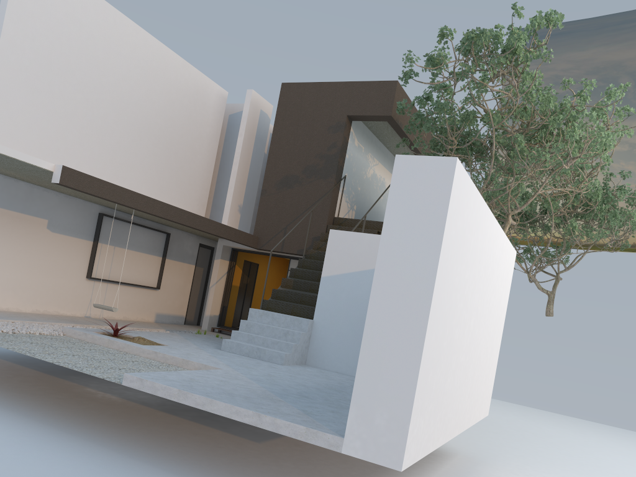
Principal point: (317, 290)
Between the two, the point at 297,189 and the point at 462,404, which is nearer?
the point at 462,404

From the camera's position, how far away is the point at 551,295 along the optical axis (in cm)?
1544

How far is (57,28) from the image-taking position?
9245mm

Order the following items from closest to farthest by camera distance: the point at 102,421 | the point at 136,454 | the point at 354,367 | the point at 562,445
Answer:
1. the point at 136,454
2. the point at 102,421
3. the point at 354,367
4. the point at 562,445

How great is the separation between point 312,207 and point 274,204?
957mm

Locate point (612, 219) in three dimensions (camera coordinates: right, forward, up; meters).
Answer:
(7.14, 13.29, 1.71)

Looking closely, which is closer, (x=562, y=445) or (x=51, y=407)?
(x=51, y=407)

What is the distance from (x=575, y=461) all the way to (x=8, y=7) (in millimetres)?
11481

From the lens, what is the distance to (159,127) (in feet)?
38.2

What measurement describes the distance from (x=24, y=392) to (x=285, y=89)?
8393mm

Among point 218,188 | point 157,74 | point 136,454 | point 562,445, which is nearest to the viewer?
point 136,454

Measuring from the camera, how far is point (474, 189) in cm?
477

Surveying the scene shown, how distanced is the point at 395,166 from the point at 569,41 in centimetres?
2103

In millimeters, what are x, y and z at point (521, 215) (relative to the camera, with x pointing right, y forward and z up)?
(5471, 14748, 2020)

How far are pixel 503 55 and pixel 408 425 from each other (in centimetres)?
570

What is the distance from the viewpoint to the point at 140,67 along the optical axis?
1093cm

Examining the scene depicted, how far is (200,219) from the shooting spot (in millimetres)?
10253

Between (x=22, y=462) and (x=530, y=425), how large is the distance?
34.1 ft

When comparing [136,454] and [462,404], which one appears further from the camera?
[462,404]

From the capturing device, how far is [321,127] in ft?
38.4

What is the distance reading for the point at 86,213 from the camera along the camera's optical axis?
10.3m

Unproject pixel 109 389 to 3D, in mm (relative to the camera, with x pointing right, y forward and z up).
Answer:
(-3018, 7919, -1427)

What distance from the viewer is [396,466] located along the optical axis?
4.03 meters
